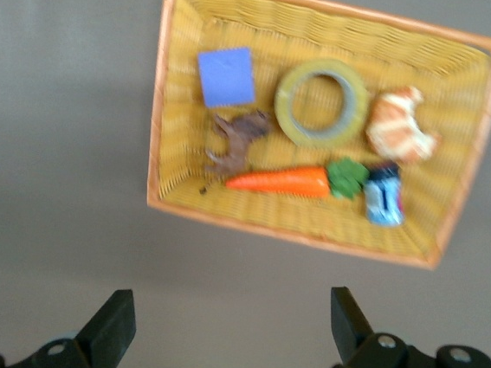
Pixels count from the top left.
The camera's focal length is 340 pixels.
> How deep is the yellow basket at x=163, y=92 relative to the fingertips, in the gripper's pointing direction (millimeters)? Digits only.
251
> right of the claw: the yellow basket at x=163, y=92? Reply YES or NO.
NO
